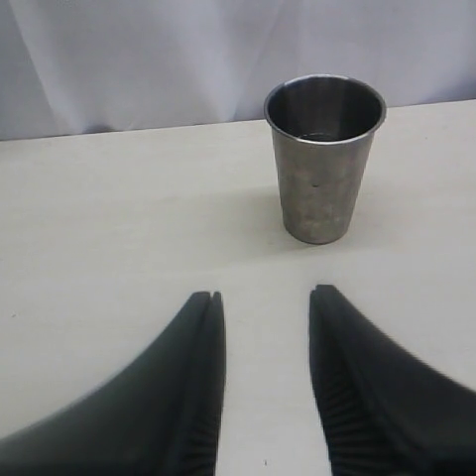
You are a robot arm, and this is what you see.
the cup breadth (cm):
7.3
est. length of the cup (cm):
13.5
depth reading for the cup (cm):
34.4
